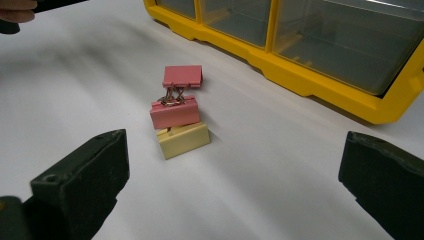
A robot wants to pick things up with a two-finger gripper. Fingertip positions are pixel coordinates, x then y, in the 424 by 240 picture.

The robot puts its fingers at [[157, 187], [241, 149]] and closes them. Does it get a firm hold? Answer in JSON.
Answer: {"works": false, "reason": "misses"}

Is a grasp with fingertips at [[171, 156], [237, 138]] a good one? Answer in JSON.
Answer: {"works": false, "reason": "finger_hits_object"}

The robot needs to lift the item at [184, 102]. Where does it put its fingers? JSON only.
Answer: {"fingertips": [[143, 135], [210, 113]]}

